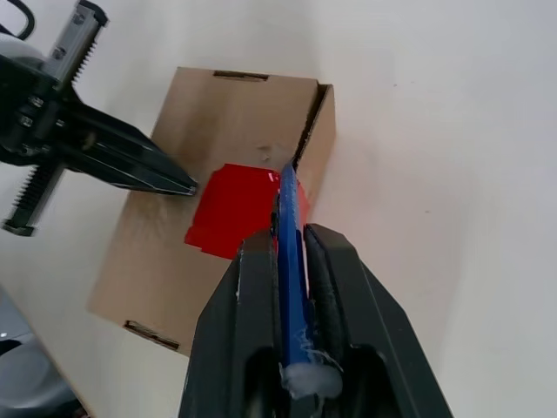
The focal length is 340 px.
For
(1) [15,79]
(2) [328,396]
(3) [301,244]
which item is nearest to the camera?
(2) [328,396]

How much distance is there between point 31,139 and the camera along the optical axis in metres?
0.16

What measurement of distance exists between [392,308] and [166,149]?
0.512 feet

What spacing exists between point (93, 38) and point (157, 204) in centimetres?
9.0

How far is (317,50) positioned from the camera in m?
0.26

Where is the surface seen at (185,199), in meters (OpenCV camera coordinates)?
(-0.043, -0.004, 0.173)

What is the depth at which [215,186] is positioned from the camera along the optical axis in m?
0.17

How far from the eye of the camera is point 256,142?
17.1 cm

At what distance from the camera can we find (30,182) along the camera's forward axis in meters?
0.18

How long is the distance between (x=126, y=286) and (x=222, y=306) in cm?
12.6

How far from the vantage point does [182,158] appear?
18.2 centimetres

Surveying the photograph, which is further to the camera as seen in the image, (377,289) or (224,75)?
(224,75)

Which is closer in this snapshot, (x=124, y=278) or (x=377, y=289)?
(x=377, y=289)

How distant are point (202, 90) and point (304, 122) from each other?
6.5 cm

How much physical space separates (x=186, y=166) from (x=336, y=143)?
0.347 feet

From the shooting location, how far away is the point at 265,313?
0.06 meters

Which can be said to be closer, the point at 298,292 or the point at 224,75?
the point at 298,292

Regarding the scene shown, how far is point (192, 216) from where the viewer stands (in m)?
0.17

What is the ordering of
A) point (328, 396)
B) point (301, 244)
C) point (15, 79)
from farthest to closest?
point (15, 79), point (301, 244), point (328, 396)

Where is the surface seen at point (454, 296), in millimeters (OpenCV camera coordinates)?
(101, 50, 190)

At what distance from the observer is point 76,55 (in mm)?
168

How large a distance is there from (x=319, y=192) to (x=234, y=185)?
0.08m

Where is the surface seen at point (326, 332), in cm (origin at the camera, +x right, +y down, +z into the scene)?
(1.0, 2.3, 6.4)
